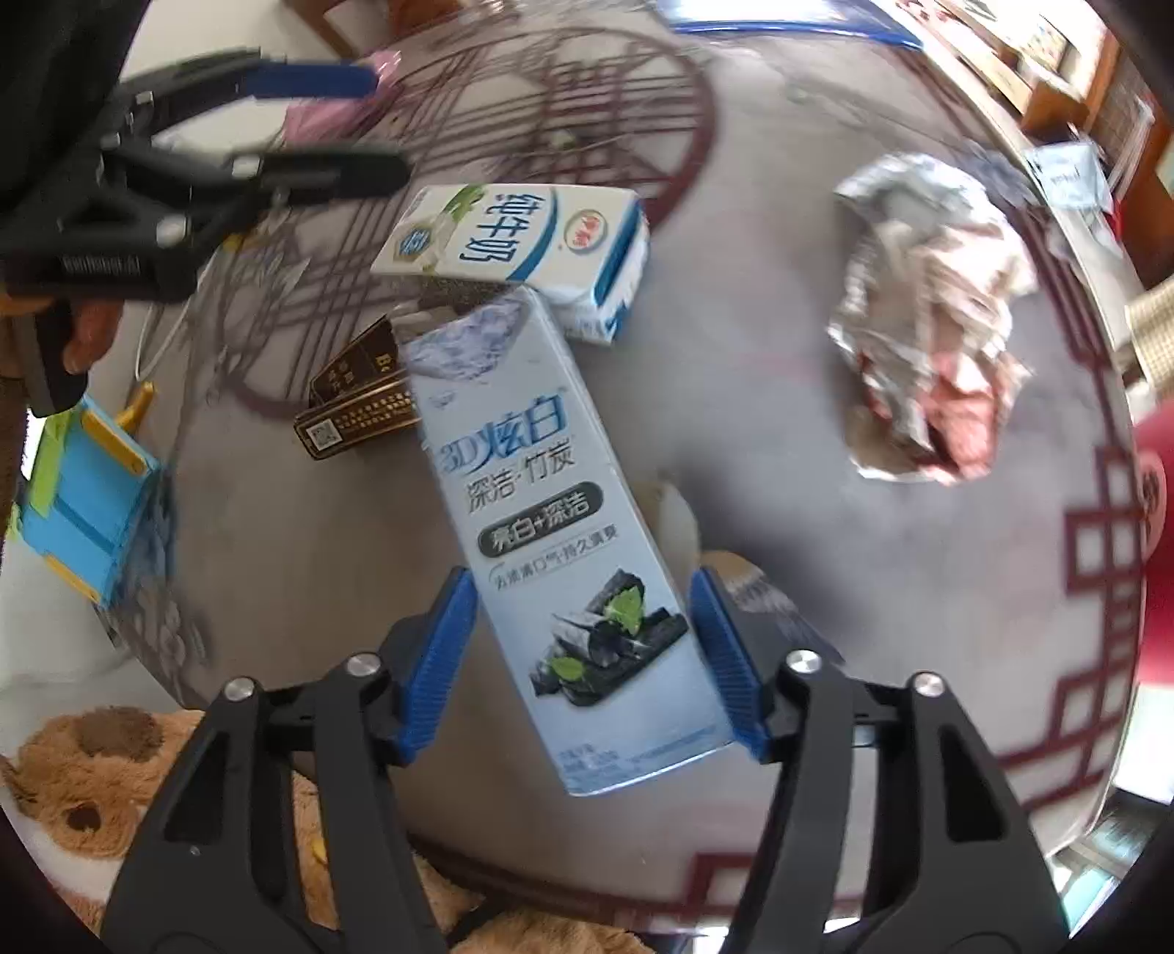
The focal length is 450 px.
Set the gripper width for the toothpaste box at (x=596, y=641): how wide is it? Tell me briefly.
Just about 4.5 cm.
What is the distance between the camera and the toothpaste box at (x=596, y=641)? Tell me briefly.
Approximately 10.4 cm.
